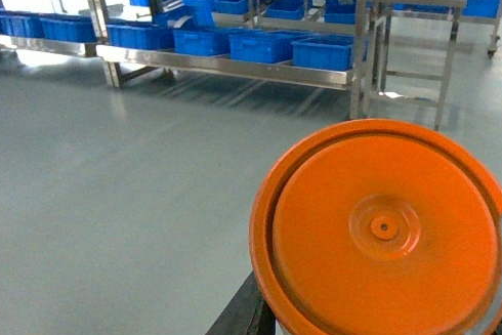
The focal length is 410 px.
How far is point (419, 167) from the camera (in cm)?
6.8
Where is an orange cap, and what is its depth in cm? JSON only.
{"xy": [376, 243], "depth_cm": 6.6}
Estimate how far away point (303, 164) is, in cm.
7.0
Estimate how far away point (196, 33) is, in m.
2.615
